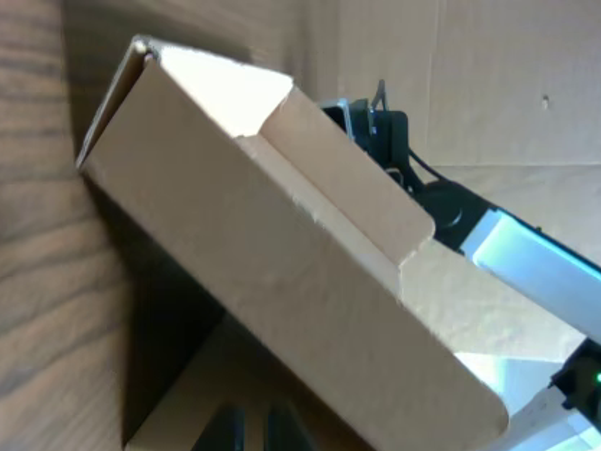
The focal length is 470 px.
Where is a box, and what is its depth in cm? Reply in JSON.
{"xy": [218, 153], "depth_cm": 12.1}
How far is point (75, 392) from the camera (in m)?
0.143
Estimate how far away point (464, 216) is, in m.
0.441
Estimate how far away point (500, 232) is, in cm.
44.1
